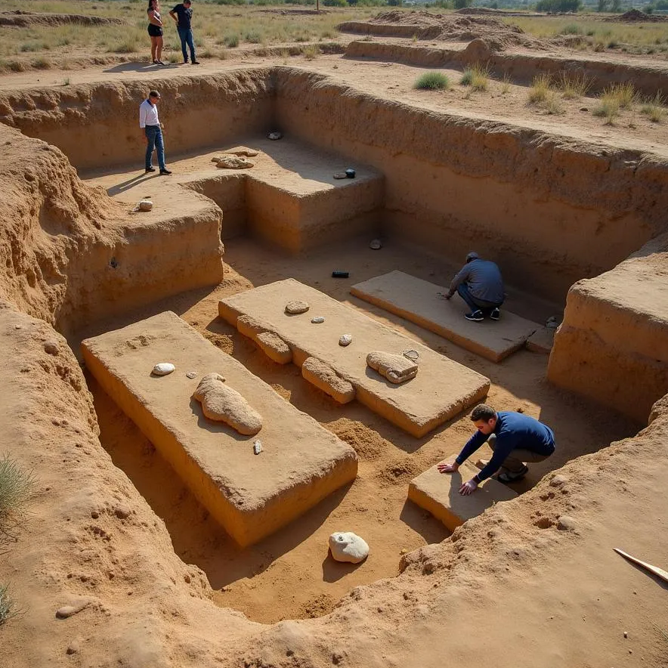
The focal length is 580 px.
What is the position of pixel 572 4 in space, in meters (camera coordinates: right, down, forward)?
(18.77, -25.92, 45.18)

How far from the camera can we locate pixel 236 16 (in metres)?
23.0

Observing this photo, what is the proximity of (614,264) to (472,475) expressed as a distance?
400 centimetres

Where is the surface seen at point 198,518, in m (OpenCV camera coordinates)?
(-1.12, 1.51, 4.77)

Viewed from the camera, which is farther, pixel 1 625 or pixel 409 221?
pixel 409 221

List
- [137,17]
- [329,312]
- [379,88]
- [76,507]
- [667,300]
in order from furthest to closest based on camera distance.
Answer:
[137,17] > [379,88] > [329,312] > [667,300] > [76,507]

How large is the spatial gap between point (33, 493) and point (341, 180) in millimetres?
7367

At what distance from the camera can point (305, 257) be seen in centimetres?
914

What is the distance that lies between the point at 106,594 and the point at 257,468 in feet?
6.39

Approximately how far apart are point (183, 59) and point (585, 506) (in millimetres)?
12543

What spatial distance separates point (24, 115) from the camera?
869cm

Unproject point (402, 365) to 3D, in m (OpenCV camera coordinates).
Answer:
(0.72, 0.33, 6.07)

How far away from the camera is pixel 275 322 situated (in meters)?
6.95

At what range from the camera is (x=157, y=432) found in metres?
5.20

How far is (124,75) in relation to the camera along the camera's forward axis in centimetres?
1049

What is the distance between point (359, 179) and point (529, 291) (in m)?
3.28

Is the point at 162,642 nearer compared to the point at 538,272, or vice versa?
the point at 162,642

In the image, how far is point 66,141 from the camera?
29.9 feet

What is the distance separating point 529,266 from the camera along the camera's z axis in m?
8.14

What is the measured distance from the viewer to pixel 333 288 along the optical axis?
27.7 feet

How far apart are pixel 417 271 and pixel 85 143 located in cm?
577

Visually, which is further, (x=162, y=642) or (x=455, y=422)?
(x=455, y=422)

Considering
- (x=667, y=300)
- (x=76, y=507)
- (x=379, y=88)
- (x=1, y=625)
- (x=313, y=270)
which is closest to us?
(x=1, y=625)
